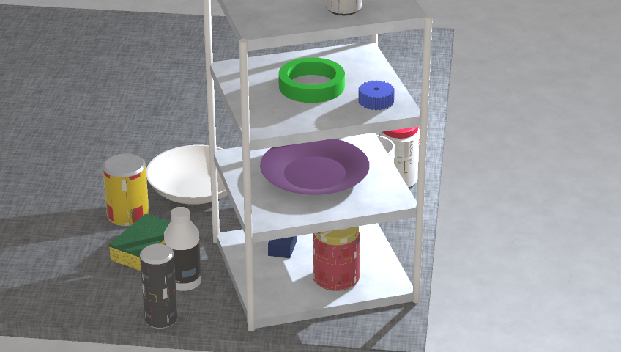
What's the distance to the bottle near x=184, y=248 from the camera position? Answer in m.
Looks like 2.53 m.

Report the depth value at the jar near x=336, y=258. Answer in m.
About 2.50 m from the camera.

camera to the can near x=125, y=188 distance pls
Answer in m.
Close to 2.68 m.

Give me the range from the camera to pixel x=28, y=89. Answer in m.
It's roughly 3.14 m from the lens.

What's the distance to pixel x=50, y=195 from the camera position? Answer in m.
Its depth is about 2.81 m.

